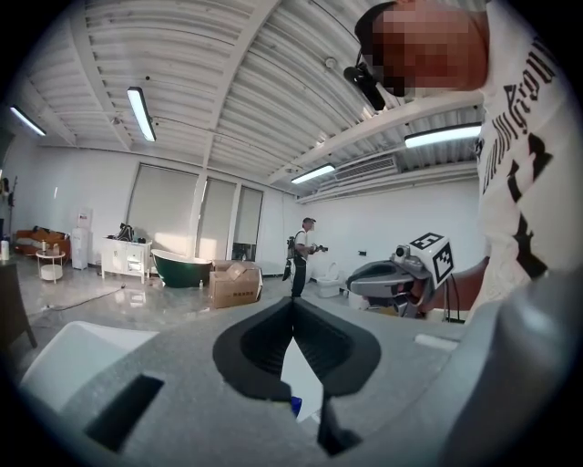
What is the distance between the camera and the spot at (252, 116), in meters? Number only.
1.66
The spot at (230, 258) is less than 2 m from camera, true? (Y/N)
N
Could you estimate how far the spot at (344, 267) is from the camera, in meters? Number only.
3.45
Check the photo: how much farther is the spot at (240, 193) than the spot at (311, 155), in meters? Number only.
1.26
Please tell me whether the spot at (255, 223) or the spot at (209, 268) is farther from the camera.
spot at (255, 223)
